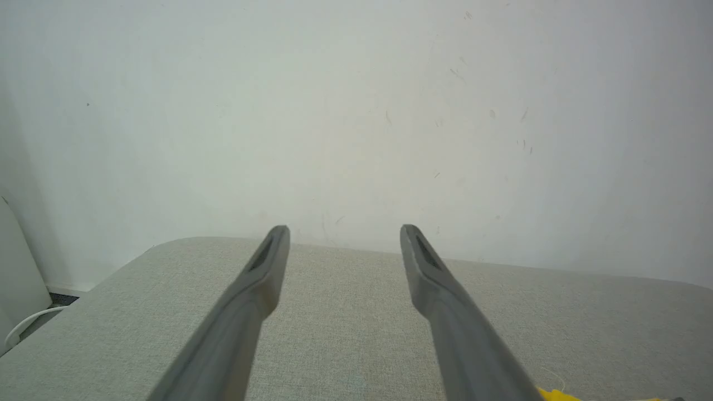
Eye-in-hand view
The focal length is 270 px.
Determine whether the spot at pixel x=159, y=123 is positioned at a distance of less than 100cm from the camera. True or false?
true
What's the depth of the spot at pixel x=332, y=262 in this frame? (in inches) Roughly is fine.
The camera is 17in from the spot at pixel x=332, y=262.
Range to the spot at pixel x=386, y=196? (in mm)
I'd say 606mm.
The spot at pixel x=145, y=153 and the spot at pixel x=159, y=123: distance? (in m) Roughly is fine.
About 0.08m, straight-line.
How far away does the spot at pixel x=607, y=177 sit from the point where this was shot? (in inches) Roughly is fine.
About 22in.
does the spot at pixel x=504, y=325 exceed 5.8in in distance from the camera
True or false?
true
